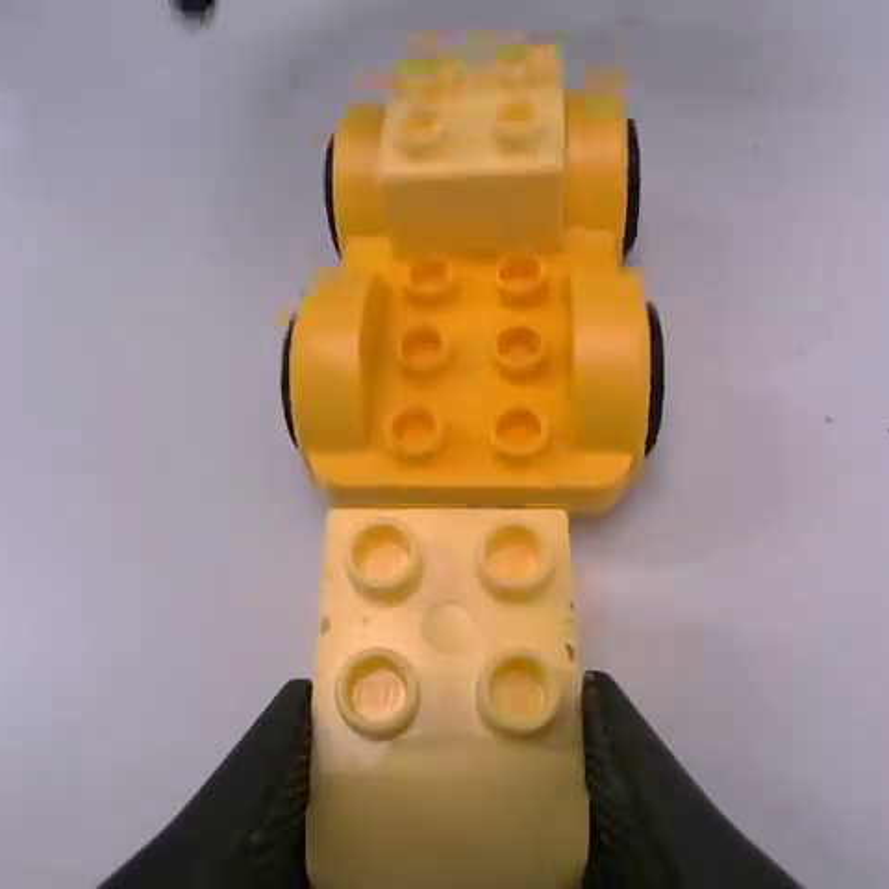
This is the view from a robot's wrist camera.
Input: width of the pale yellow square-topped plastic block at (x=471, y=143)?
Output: About 3.1 centimeters.
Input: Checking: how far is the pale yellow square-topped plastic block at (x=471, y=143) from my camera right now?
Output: About 12.4 centimeters.
